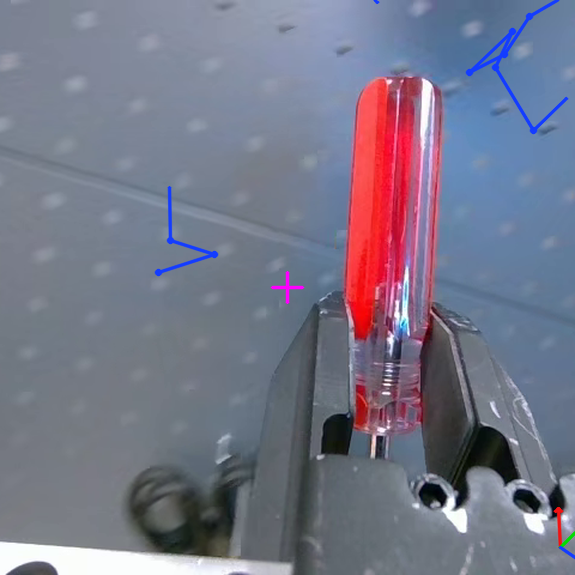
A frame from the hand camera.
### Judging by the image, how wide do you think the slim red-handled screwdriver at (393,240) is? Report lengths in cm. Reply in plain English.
Maybe 2.2 centimeters.

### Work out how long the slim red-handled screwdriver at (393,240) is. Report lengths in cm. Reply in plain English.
Roughly 8.8 centimeters at its longest.

